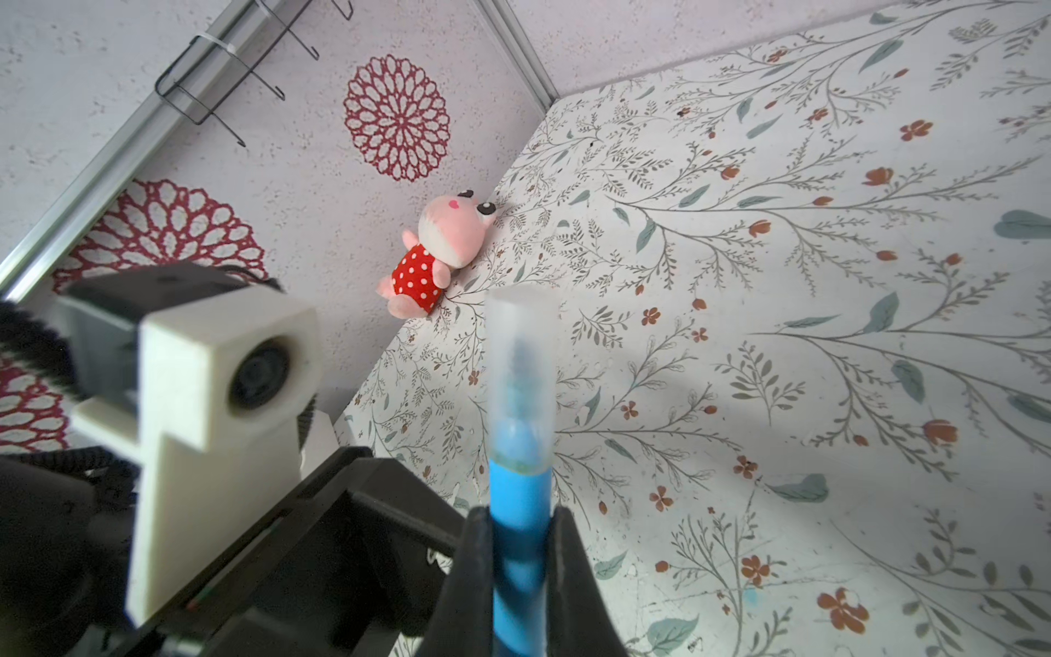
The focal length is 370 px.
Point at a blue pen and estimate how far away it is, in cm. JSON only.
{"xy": [520, 306], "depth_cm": 6.6}
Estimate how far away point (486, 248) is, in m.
0.550
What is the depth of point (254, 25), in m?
0.444
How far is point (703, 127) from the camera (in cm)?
39.1
